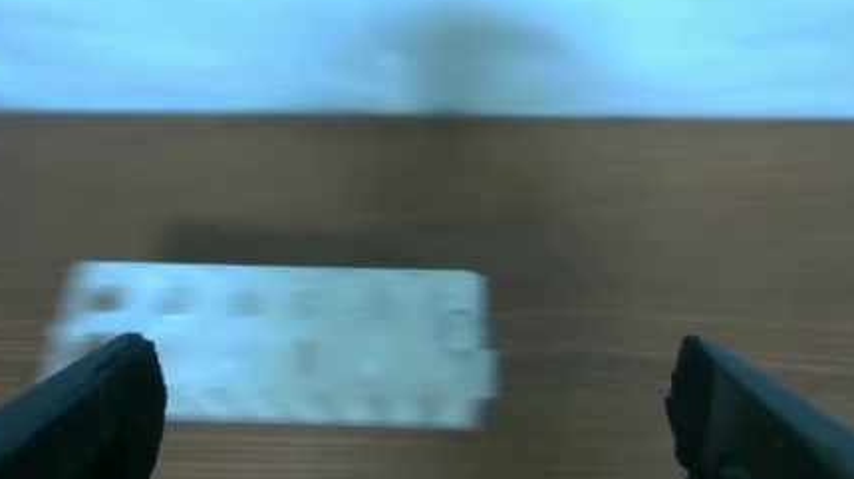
end effector to the white rack at <279, 342> axial - 12 centimetres
the white rack at <279, 342> L/R - left
